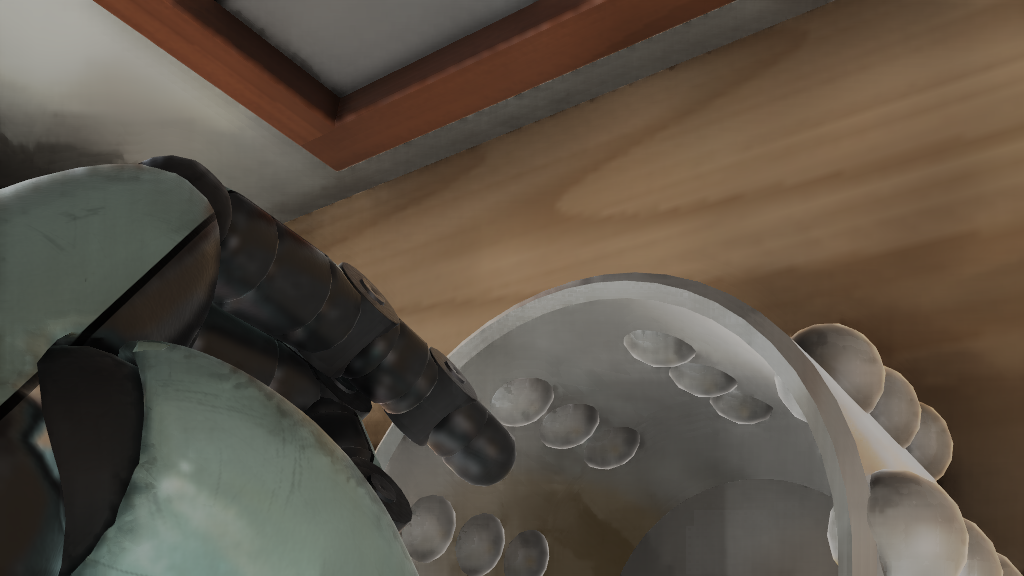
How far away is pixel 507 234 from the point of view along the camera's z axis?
315 mm

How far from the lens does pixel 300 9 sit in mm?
310

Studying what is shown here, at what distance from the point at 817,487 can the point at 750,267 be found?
0.211ft

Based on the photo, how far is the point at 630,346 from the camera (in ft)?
0.612

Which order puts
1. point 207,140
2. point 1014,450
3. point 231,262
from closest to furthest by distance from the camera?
point 231,262, point 1014,450, point 207,140

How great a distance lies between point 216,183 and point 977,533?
0.115m

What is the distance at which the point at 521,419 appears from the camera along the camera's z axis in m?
0.199

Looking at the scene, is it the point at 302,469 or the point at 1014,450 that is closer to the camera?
the point at 302,469

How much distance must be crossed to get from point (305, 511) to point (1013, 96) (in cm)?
20.7

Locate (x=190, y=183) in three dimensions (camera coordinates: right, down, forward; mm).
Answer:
(-38, -12, 114)

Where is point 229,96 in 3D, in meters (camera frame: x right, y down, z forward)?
(-0.097, -0.066, 0.334)

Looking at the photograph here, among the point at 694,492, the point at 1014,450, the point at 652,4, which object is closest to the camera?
the point at 1014,450

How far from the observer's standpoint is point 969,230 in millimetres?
217

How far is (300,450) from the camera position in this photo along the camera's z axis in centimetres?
8.2

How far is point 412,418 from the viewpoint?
0.158m

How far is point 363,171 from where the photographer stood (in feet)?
1.307

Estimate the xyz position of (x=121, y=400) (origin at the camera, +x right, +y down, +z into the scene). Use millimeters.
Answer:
(-30, 9, 75)

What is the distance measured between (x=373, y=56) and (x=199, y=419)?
10.47 inches

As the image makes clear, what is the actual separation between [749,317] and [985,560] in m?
0.047

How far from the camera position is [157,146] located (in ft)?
1.304

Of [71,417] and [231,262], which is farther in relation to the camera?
[231,262]

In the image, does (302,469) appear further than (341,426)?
No

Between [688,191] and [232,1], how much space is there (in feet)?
0.517
